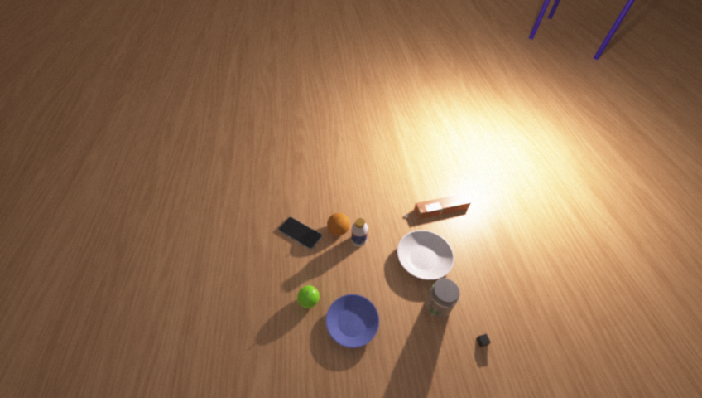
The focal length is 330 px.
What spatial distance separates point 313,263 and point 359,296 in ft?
0.622

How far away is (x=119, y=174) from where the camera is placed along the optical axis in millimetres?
1292

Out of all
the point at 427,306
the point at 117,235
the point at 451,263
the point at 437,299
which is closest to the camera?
the point at 437,299

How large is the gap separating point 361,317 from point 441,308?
227mm

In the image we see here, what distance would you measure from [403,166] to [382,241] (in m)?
0.373

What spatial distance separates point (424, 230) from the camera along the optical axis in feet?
3.668

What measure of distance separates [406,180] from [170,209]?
87.4cm

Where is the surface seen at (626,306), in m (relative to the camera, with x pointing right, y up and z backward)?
(0.826, -0.322, -1.003)

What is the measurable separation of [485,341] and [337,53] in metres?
1.639

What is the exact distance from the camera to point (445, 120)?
1546 millimetres

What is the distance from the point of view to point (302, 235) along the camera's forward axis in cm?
112.7

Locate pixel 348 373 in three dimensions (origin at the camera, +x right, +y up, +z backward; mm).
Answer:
(-5, -454, -872)

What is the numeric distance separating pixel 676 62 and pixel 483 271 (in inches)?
77.96

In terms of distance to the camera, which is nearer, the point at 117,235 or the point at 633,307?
the point at 633,307

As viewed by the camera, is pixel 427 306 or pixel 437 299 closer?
pixel 437 299

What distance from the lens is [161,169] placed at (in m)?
1.313

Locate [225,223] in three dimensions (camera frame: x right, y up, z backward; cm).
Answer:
(-43.5, -8.5, -116.0)

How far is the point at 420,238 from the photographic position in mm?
1121

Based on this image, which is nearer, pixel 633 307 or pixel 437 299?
pixel 437 299

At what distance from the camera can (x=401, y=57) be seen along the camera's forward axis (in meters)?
1.899

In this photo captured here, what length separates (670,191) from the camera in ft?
4.267

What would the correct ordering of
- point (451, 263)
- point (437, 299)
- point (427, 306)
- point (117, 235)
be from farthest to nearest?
point (117, 235)
point (451, 263)
point (427, 306)
point (437, 299)

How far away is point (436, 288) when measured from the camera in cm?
90.6
